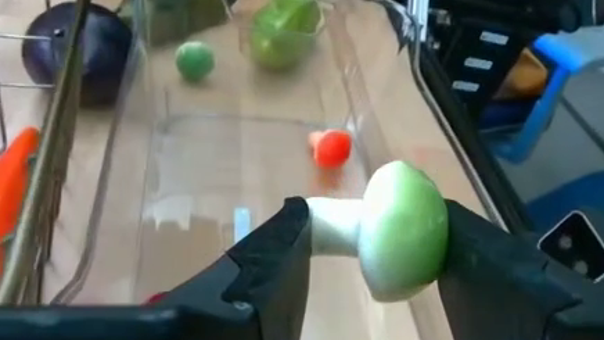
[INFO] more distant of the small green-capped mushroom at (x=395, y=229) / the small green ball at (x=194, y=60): The small green ball.
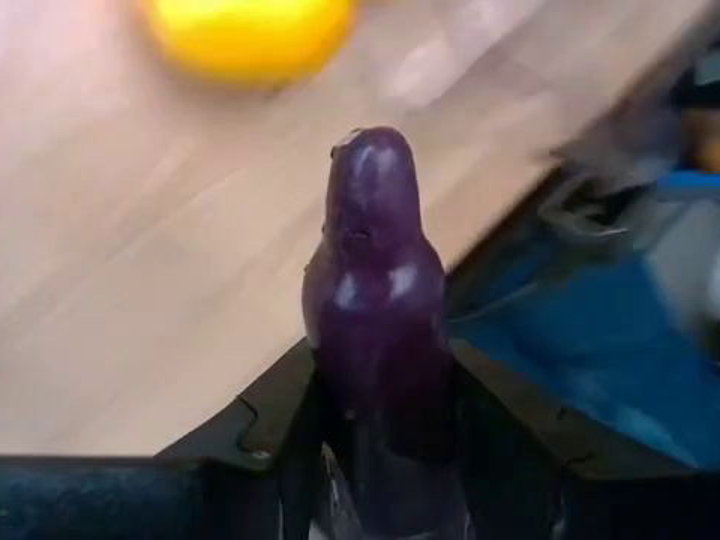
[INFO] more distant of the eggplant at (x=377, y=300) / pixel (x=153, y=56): Pixel (x=153, y=56).
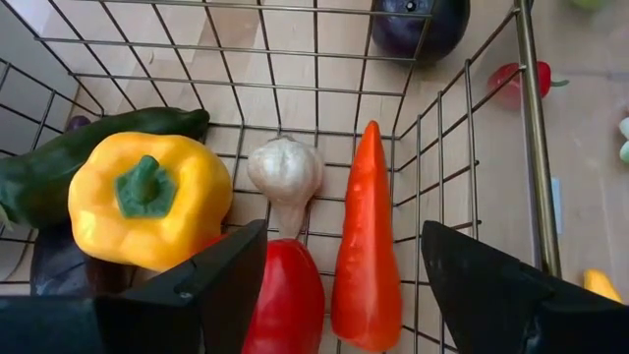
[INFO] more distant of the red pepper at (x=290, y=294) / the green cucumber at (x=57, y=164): The green cucumber.
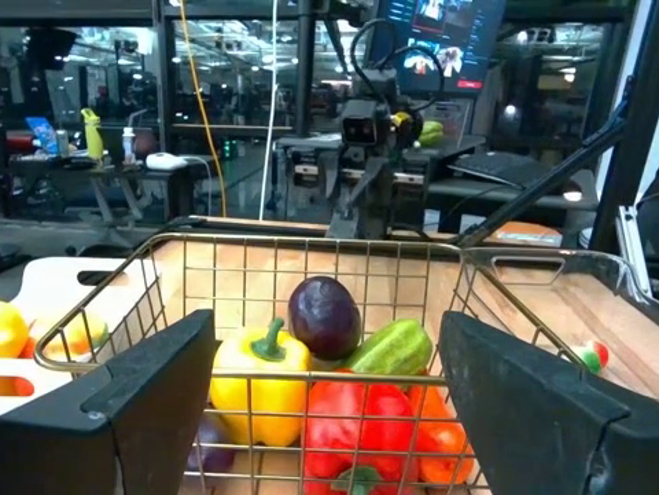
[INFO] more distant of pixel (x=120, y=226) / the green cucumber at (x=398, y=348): Pixel (x=120, y=226).
